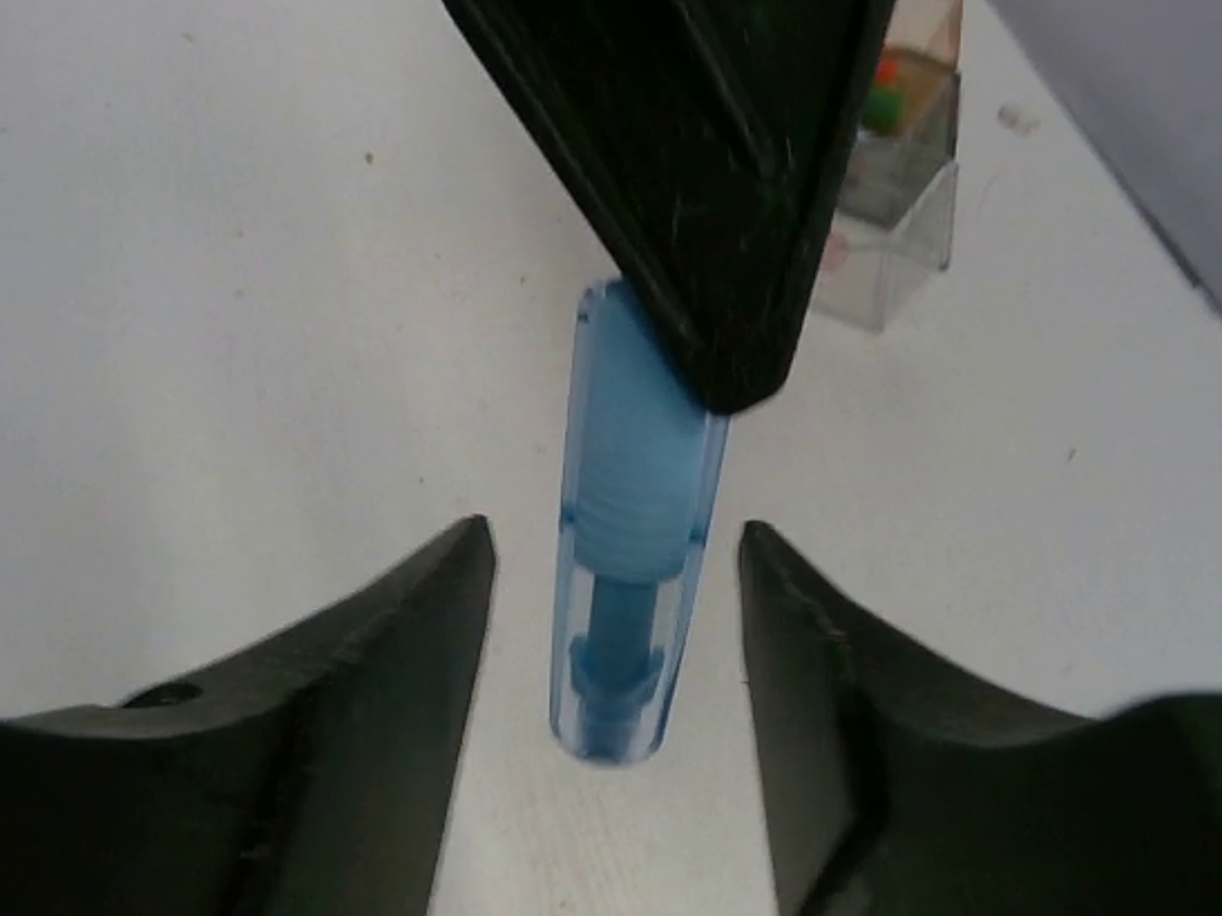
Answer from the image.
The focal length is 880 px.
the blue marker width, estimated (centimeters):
2.4
